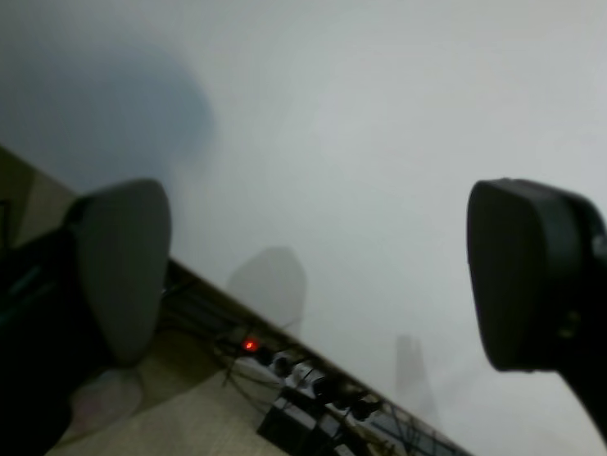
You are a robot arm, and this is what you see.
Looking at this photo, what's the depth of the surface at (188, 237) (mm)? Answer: About 210 mm.
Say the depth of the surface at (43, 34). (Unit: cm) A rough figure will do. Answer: About 23 cm.
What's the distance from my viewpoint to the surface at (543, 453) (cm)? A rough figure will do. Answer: About 19 cm.
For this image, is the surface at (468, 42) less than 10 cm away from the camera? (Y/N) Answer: N.
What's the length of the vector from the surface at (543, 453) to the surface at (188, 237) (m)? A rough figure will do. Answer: About 0.19 m.
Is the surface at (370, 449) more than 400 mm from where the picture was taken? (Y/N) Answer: Y.
